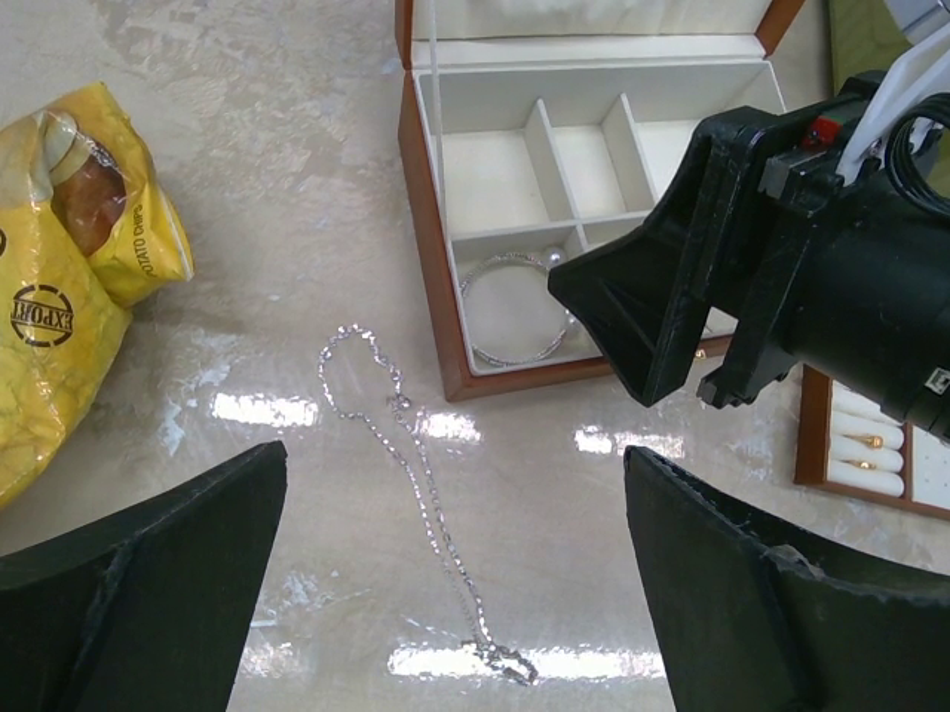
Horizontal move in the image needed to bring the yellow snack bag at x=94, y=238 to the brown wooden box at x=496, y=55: right.
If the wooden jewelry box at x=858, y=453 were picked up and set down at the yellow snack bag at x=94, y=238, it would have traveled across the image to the left.
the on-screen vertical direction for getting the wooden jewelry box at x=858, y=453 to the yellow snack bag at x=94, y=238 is up
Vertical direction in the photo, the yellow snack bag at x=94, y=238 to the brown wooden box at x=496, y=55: up.
